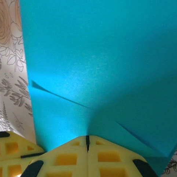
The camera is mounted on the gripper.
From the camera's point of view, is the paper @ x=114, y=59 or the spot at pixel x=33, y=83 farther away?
the spot at pixel x=33, y=83
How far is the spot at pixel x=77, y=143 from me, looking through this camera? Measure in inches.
approx. 3.2 in
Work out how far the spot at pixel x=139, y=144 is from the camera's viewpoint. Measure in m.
approx. 0.074 m
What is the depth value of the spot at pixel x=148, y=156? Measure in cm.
approx. 7.3 cm
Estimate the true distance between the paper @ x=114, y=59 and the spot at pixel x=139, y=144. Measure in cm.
approx. 4.5 cm
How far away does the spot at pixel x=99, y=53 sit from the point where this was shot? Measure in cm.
approx. 7.3 cm
